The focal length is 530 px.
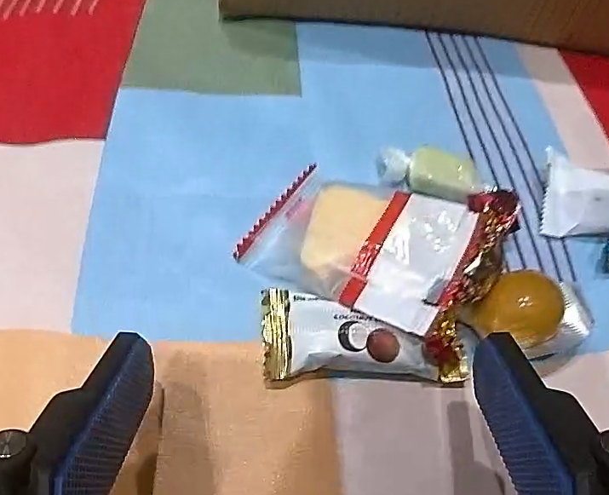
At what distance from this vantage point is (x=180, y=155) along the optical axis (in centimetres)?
17.5

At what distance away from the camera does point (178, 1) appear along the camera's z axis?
225mm

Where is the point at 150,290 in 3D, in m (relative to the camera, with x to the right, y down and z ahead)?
(-0.045, 0.013, 0.147)

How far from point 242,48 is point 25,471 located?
0.608 feet

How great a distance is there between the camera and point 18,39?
200 millimetres

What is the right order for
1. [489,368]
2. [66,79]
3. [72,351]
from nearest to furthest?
[489,368], [72,351], [66,79]

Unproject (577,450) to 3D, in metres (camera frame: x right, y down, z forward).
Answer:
(0.044, 0.034, 0.073)

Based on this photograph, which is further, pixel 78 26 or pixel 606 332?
pixel 78 26

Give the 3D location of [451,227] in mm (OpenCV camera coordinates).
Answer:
(42, -5, 145)

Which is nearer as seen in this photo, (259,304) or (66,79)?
(259,304)

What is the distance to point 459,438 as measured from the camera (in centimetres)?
13.5

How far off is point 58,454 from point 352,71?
18.4cm

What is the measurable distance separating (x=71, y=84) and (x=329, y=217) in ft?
0.390

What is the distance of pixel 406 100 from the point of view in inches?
8.04

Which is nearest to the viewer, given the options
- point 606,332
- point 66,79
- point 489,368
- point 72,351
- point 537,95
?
point 489,368

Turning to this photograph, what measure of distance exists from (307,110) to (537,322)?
113 millimetres

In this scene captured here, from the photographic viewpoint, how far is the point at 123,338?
0.111 metres

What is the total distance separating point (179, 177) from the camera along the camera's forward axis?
0.170m

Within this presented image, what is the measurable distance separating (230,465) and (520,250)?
0.117 meters

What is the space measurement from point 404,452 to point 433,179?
0.089 meters

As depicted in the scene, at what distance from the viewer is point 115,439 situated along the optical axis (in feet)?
0.307

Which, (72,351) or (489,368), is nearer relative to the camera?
(489,368)

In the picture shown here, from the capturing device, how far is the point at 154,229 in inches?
6.22
